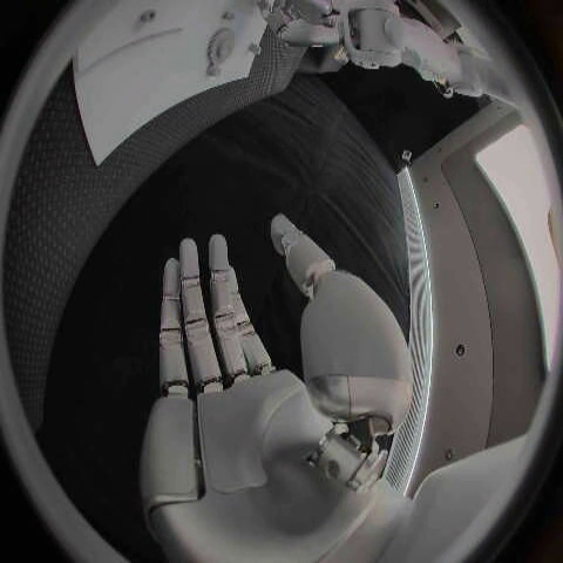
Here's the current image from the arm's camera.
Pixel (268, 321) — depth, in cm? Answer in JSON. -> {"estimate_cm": 57.8}
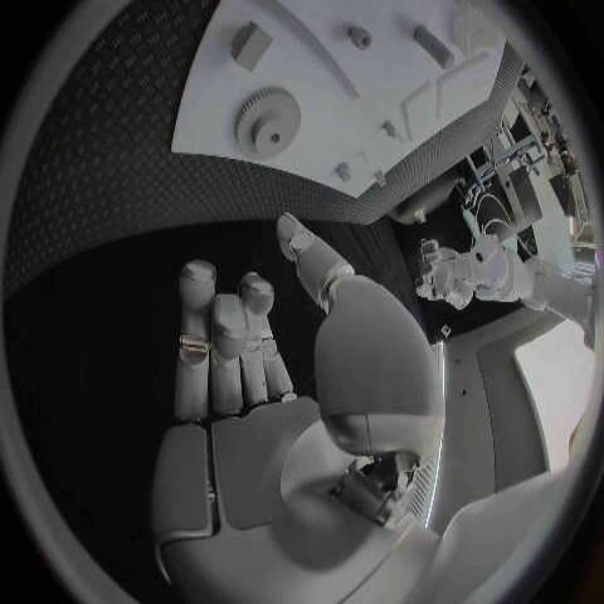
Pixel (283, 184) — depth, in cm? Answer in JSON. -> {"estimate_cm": 22.0}
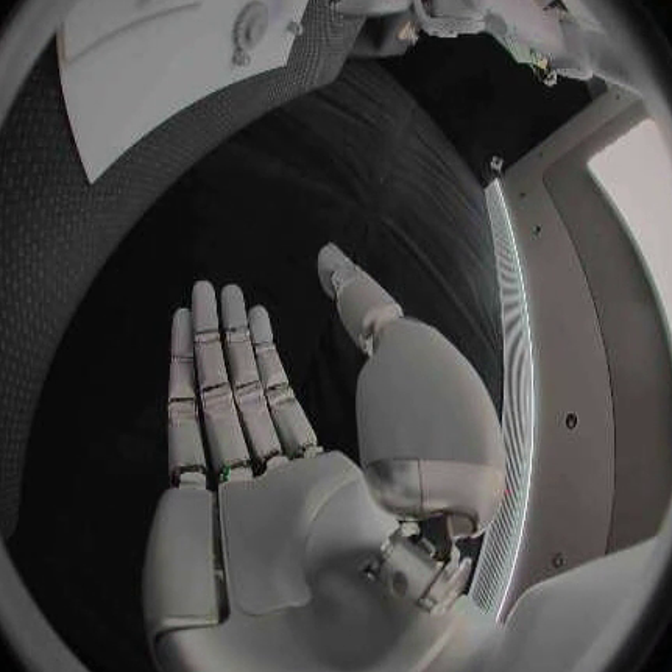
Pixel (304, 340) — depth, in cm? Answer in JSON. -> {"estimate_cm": 60.2}
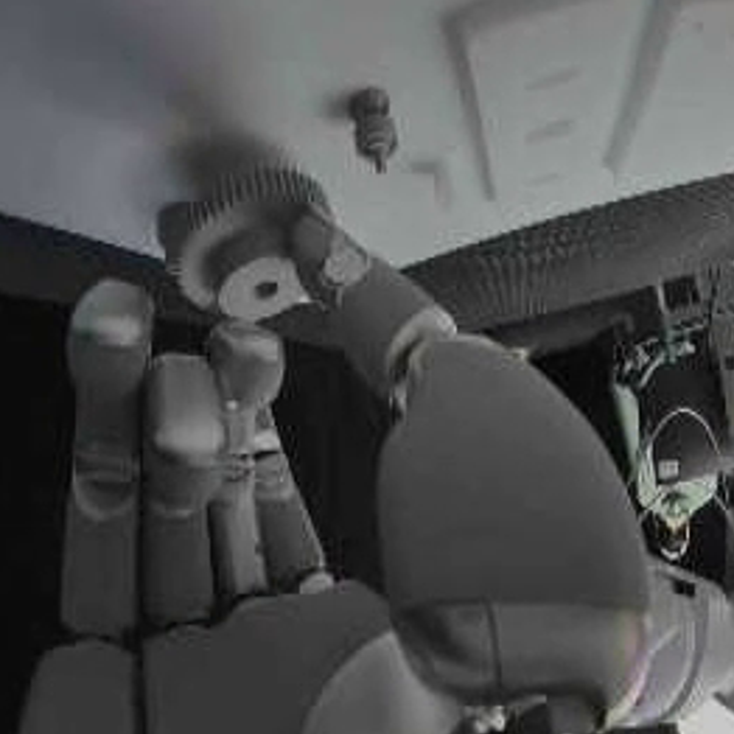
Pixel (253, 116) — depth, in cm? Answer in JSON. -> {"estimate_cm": 10.6}
